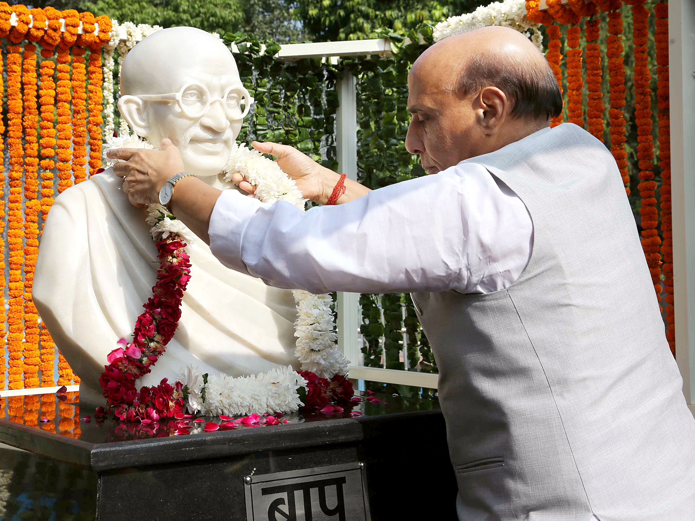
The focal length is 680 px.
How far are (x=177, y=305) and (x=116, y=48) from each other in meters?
3.40

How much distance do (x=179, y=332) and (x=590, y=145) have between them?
1.36 metres

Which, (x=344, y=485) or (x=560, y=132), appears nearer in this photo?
(x=560, y=132)

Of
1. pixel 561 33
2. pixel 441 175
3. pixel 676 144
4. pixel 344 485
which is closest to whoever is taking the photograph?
pixel 441 175

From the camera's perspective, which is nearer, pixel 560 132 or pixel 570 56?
pixel 560 132

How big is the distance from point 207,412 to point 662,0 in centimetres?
350

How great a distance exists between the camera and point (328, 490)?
72.5 inches

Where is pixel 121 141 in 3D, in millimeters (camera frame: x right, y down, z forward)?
(-706, -372, 2128)

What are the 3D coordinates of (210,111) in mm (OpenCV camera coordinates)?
(-449, -489, 2232)

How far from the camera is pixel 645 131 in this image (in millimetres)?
4062

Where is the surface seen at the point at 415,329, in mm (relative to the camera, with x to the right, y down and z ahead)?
(488, 495, 4872)

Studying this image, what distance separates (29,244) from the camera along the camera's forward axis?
4.70 metres

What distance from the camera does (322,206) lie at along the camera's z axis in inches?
55.8

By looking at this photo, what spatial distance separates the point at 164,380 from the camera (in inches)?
79.5

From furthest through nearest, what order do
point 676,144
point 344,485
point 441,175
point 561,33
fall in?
point 561,33 → point 676,144 → point 344,485 → point 441,175

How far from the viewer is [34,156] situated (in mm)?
4758

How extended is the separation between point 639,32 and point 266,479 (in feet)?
11.8

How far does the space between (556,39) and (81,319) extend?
3.47 m

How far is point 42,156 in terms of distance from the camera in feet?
15.9

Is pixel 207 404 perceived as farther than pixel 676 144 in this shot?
No

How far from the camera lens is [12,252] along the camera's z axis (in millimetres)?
4680

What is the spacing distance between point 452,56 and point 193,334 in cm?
119

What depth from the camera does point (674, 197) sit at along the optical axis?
12.0 ft
